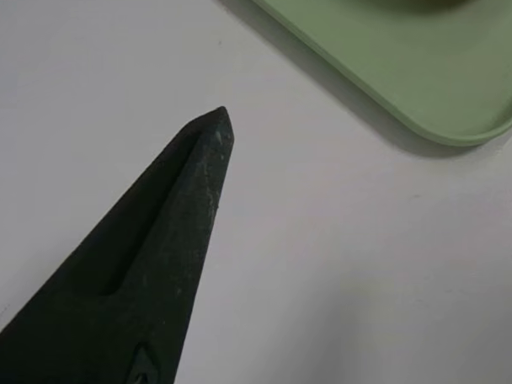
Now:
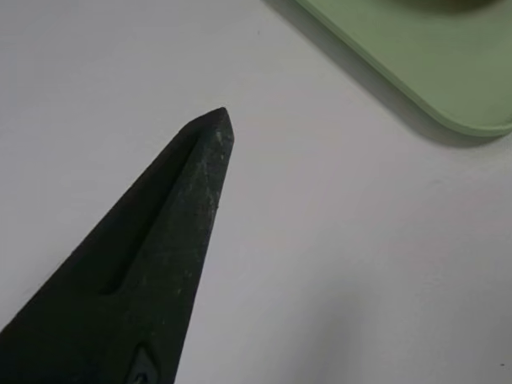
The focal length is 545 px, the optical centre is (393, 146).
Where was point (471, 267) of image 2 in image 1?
[454, 285]
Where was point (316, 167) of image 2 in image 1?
[287, 185]
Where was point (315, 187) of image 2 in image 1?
[286, 207]
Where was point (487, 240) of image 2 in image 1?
[469, 255]
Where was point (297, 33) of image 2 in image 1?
[261, 40]
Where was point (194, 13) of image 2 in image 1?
[147, 22]
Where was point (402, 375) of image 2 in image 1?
out of view
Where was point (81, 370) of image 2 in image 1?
on the gripper
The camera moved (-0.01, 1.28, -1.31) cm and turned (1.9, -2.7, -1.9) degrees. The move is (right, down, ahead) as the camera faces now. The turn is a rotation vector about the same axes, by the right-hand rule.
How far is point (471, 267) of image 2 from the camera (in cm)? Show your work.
In image 1: (454, 285)
Lens distortion: small
Corrected for the turn = (454, 285) rotated by (-1.9, 2.7, 1.9) degrees = (476, 308)
Shift in y = 308 - 267 = 41 px
Pixels from centre = 308 - 146 = 162 px
Depth = (focal length × move down - pixels from centre × move ahead) / shift = (545 × 1.28 - 162 × (-1.31)) / 41 = (697.6 - (-212.22)) / 41 = 909.82 / 41 = 22.2 cm
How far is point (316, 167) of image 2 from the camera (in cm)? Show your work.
In image 1: (287, 185)
Lens distortion: small
Corrected for the turn = (287, 185) rotated by (-1.9, 2.7, 1.9) degrees = (312, 200)
Shift in y = 200 - 167 = 33 px
Pixels from centre = 200 - 146 = 54 px
Depth = (focal length × move down - pixels from centre × move ahead) / shift = (545 × 1.28 - 54 × (-1.31)) / 33 = (697.6 - (-70.74)) / 33 = 768.34 / 33 = 23.3 cm
